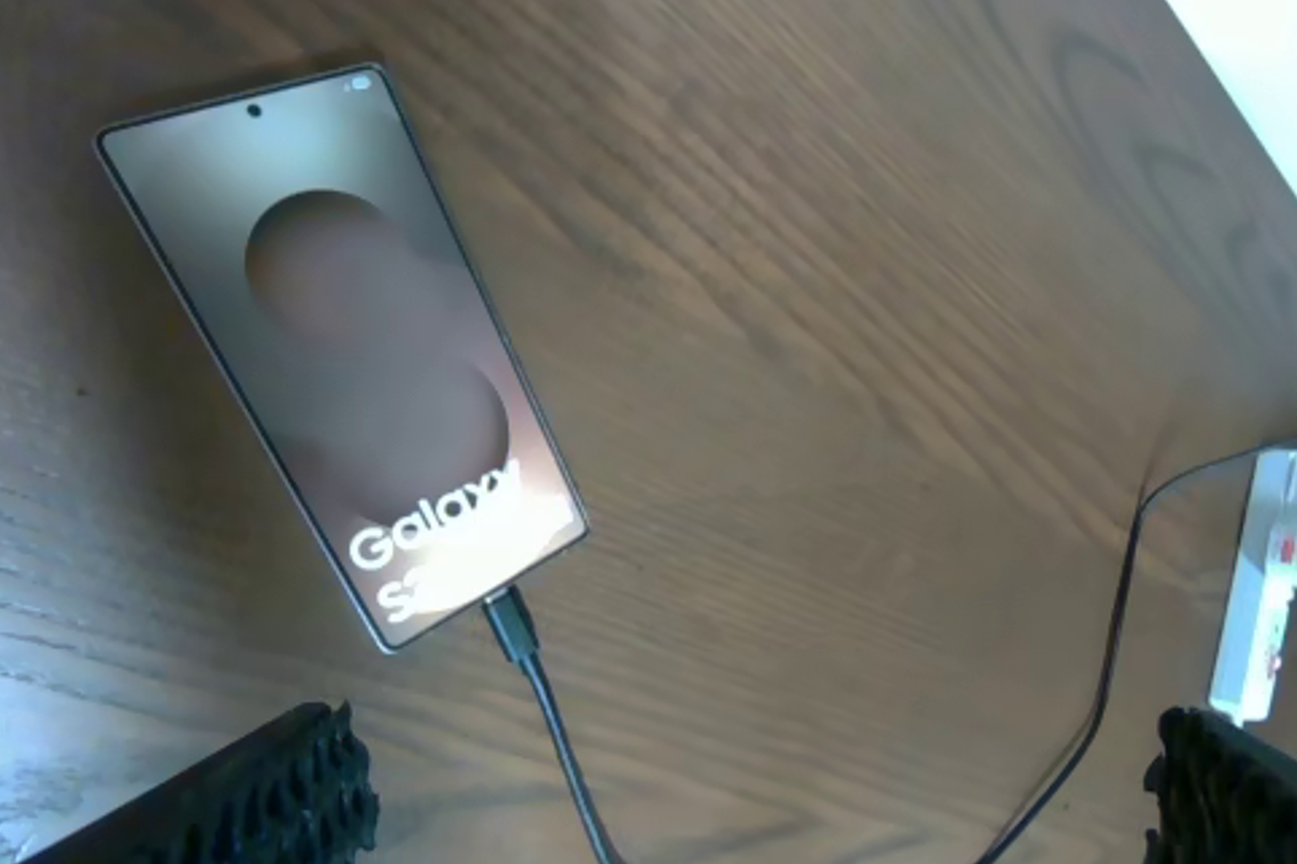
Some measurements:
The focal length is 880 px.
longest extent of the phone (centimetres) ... 16
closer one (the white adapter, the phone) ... phone
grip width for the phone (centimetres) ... 8
